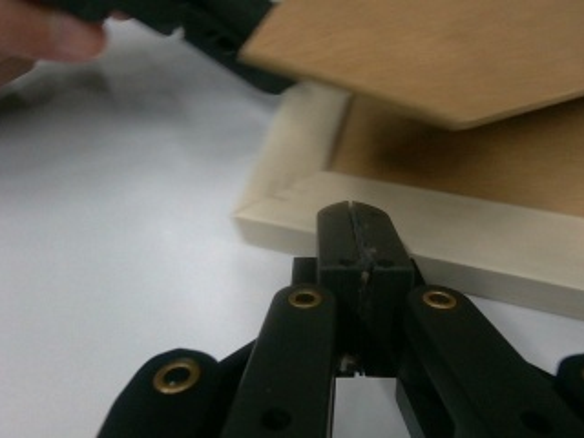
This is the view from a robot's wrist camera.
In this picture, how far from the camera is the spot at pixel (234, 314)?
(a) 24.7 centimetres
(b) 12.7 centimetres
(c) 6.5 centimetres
b

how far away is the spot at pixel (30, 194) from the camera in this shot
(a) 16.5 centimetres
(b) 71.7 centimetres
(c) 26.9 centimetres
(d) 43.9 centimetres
a

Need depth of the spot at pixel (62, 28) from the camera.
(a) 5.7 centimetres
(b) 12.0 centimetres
b

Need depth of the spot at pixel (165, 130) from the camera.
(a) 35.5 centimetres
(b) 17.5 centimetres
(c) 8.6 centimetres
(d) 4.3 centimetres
b

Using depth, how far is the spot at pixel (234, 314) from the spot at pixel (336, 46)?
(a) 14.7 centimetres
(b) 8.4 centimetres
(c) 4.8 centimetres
b

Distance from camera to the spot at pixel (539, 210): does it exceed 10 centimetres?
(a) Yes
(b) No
a

